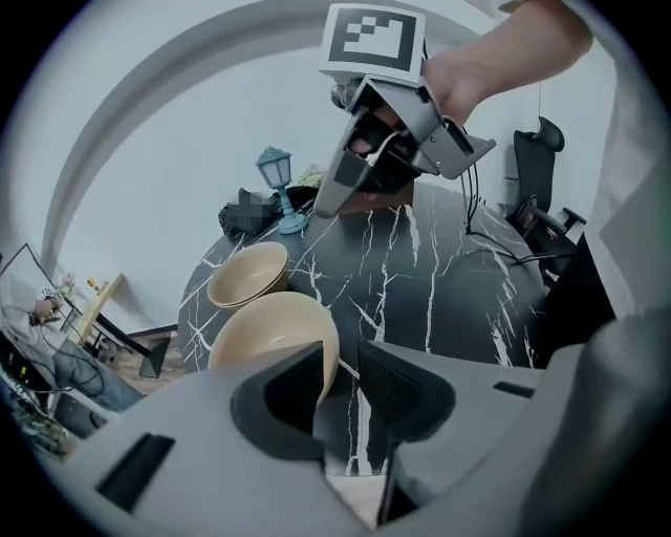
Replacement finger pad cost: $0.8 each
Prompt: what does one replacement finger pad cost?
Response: A replacement finger pad costs $0.8.

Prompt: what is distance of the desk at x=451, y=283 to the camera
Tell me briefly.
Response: Close to 18.1cm.

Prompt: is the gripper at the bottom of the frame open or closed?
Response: It's open, with a gap between the two jaws.

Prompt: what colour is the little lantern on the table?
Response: Muted blue

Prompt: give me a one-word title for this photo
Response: Tabletop

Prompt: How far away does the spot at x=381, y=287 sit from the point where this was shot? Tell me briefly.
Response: About 19.8cm.

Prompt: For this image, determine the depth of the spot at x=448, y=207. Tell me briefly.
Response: The camera is 34.2cm from the spot at x=448, y=207.

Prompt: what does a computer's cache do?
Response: It keeps recently or often used data somewhere fast so it can be fetched again quickly.

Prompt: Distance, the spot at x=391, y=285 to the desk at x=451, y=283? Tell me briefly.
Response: Estimated: 8.1cm.

